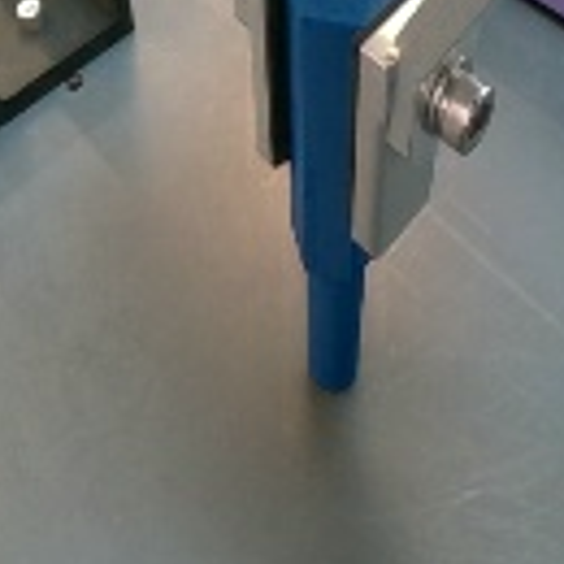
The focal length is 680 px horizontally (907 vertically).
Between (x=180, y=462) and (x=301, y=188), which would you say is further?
(x=180, y=462)

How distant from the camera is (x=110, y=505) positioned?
0.602 feet

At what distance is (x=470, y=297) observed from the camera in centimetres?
21.0

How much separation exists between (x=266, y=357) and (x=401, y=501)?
0.051m

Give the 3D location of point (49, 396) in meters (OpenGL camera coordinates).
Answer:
(-0.068, -0.025, -0.200)

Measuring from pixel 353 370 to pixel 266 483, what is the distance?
0.035 metres

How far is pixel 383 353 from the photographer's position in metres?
0.202

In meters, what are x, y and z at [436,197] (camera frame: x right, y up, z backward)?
(0.053, 0.022, -0.230)

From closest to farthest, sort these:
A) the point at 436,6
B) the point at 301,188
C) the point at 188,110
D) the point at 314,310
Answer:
1. the point at 436,6
2. the point at 301,188
3. the point at 314,310
4. the point at 188,110

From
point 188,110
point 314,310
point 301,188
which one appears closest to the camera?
point 301,188

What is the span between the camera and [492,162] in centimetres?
23.6

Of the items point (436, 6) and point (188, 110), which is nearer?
point (436, 6)

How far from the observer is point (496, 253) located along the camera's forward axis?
0.217 meters

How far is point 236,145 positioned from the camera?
245 millimetres

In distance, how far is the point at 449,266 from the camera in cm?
21.6

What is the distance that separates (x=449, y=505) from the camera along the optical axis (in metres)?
0.179

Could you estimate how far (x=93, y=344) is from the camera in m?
0.208

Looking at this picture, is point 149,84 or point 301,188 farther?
point 149,84

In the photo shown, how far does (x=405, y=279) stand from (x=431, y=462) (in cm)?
4.8

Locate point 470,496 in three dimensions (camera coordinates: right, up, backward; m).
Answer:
(0.051, -0.044, -0.180)

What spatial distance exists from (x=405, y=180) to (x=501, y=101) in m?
0.128

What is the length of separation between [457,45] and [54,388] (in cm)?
14.3

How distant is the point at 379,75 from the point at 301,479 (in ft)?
0.313
